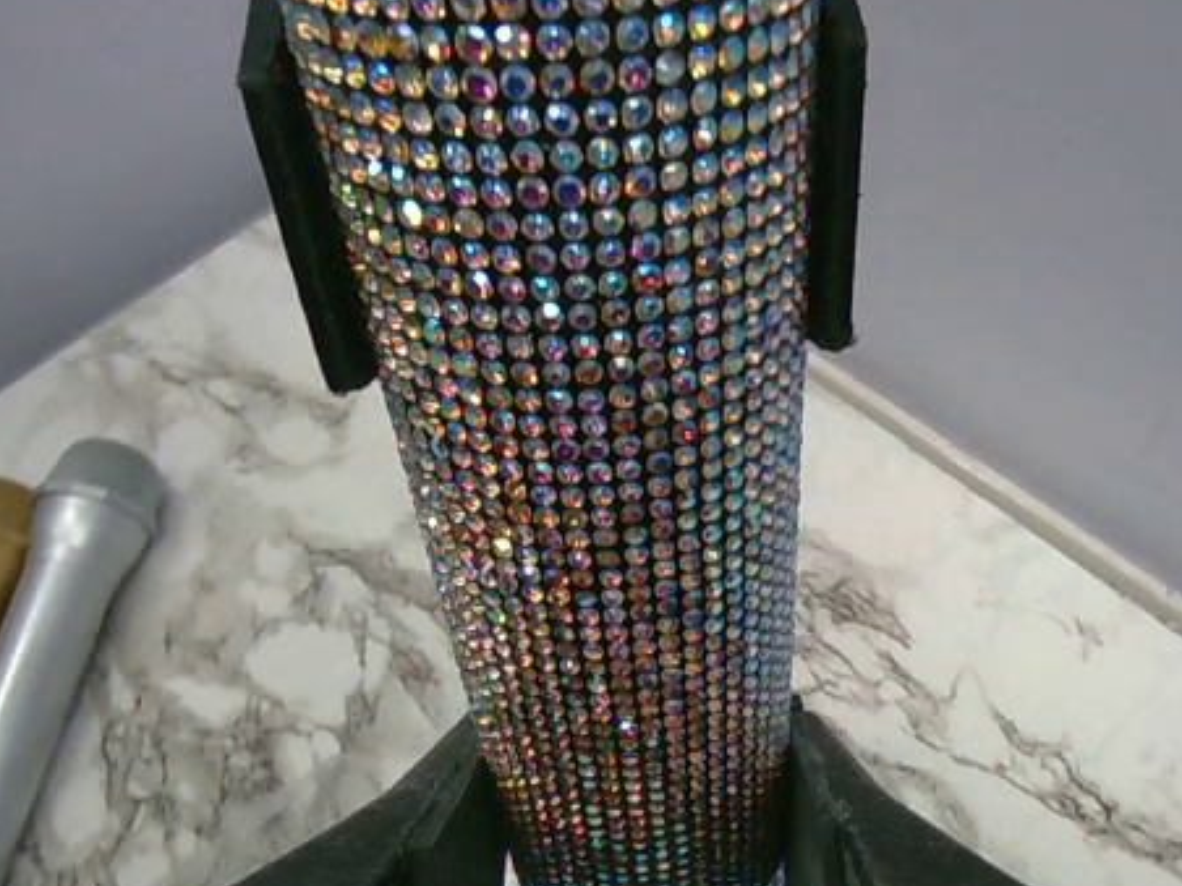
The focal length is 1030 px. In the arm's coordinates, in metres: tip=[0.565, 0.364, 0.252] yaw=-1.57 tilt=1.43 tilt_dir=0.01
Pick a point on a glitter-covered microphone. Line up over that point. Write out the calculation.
Glitter-covered microphone: pixel (542, 165)
Spot straight below the gripper: (650, 732)
Gap right in the image ~ 0.007 m (measured in the arm's xy plane; from this camera angle, the point appears left of the landing spot)
Gap up in the image ~ -0.005 m (measured in the arm's xy plane; from this camera angle, the point appears above the landing spot)
Image right, in the arm's axes = (cos(yaw), sin(yaw)) = (cos(-1.57), sin(-1.57)) = (0.001, -1.000)
Image up, in the arm's axes = (-sin(yaw), cos(yaw)) = (1.000, 0.001)
Move = gap right * image right + gap up * image up = 0.007 * (0.001, -1.000) + (-0.005) * (1.000, 0.001) = (-0.005, -0.007) m
Target = tip + move = (0.565, 0.364) + (-0.005, -0.007) = (0.560, 0.357) m
Length of the move = sqrt((-0.005)**2 + (-0.007)**2) = 0.009 m
Lined up before moving (within 0.02 m)? 0.009 < 0.02, so yes
